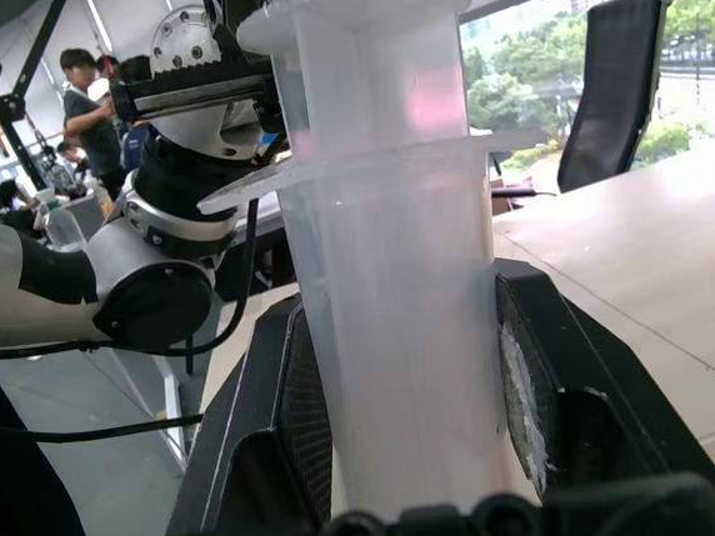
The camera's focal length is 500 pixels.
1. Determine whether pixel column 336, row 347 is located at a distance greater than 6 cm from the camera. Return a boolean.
True
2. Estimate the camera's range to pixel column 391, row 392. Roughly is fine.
8 cm
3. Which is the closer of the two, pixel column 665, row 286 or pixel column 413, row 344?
Pixel column 413, row 344
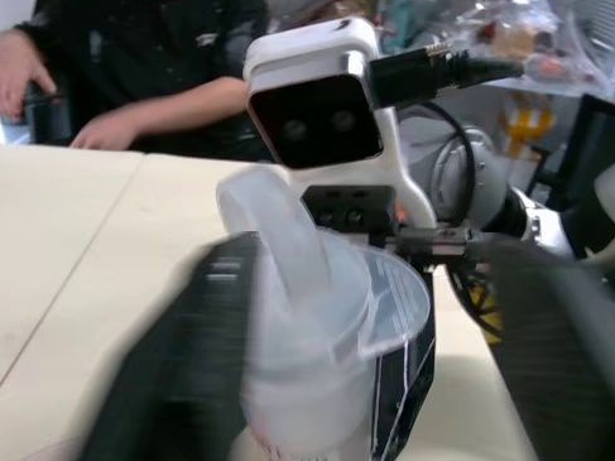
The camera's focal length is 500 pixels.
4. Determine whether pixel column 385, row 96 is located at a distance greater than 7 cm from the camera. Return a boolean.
True
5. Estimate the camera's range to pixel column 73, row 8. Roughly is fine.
98 cm
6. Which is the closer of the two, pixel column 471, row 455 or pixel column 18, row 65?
Pixel column 471, row 455
